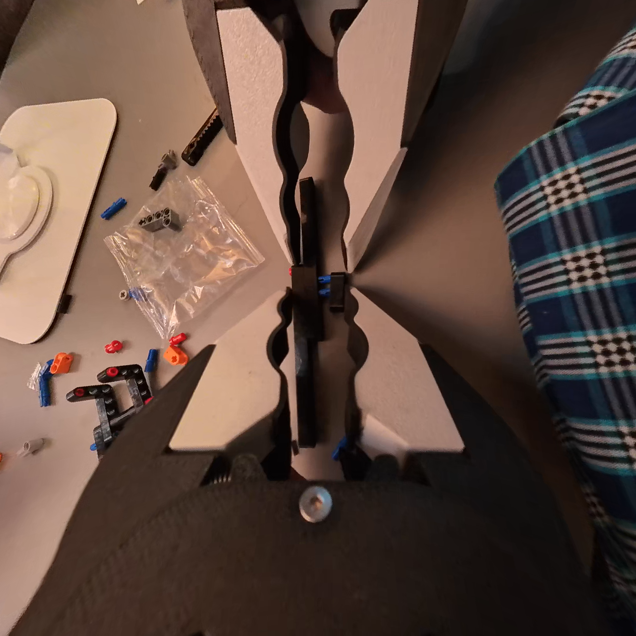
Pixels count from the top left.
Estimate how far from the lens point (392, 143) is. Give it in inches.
Approx. 4.0 inches.
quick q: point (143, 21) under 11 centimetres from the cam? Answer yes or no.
No.
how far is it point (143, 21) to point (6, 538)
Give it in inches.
Approx. 17.6 inches.
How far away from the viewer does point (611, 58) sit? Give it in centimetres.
Approx. 6.7 centimetres.
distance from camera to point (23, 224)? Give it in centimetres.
Approx. 23.3 centimetres.
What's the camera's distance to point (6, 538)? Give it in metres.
Approx. 0.196 metres.
